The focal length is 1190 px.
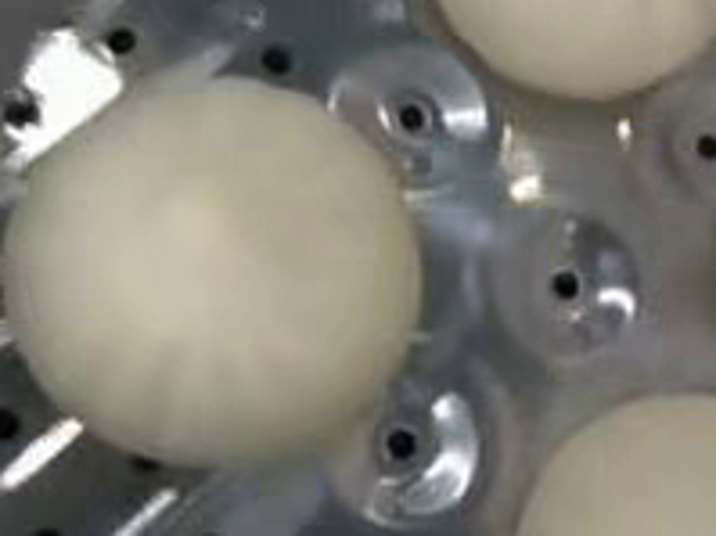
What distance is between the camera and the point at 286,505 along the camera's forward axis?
25.4 cm

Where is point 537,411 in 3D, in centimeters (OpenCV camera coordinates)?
(4.0, 3.2, 26.1)

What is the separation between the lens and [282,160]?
22.7cm

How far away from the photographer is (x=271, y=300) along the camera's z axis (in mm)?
221

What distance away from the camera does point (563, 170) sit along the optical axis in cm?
27.4

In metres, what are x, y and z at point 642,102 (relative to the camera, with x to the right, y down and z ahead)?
(0.067, -0.040, 0.279)

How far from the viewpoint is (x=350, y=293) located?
22.6 cm

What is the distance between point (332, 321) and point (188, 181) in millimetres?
35

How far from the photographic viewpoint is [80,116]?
0.889 ft

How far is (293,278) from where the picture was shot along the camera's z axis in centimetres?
22.2

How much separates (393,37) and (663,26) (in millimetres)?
62

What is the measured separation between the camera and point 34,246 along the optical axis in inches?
9.10

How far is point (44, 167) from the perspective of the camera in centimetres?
23.8

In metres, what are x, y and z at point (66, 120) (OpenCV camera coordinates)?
(-0.058, -0.030, 0.270)
